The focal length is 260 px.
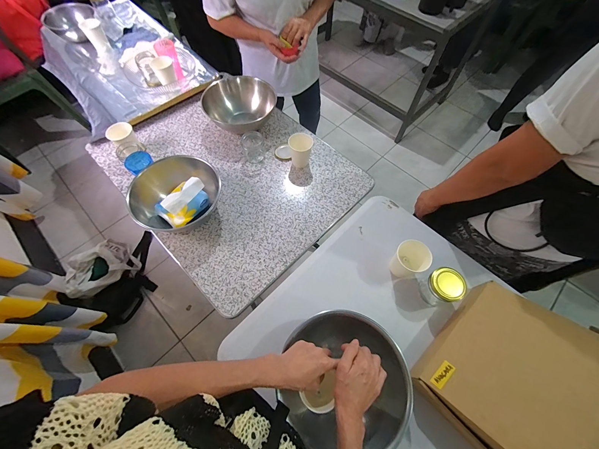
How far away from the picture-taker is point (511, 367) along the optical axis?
449 mm

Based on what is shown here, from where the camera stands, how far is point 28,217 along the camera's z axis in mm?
1297

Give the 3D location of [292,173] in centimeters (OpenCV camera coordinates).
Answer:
(-2.2, -16.2, 82.3)

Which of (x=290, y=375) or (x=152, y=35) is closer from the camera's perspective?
(x=290, y=375)

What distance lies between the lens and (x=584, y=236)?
1.727 ft

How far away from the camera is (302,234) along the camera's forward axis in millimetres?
730

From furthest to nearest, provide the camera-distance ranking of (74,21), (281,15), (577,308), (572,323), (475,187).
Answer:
1. (577,308)
2. (74,21)
3. (281,15)
4. (475,187)
5. (572,323)

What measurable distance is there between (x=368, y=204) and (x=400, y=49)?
1.949 m

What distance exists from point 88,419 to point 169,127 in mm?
893

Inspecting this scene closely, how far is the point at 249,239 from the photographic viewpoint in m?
0.719

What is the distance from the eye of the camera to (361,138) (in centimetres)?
172.2

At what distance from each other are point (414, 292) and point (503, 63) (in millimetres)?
2176

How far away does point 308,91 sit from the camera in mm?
1250

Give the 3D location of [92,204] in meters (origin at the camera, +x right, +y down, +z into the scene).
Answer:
(-1.233, -0.121, 1.546)

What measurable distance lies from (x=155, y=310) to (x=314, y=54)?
1.366 meters

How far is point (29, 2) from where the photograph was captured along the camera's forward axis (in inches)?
51.52

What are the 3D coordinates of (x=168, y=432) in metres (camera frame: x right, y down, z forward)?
(-0.119, 0.189, 0.234)

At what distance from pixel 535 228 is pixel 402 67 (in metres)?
1.921

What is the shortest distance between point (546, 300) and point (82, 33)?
232.5 cm

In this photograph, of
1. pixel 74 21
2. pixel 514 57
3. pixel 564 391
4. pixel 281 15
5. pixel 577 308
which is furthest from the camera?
pixel 514 57

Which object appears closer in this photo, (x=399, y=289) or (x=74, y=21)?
(x=399, y=289)

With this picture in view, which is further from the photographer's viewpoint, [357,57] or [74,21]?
[357,57]

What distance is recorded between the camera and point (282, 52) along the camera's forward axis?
2.897 ft
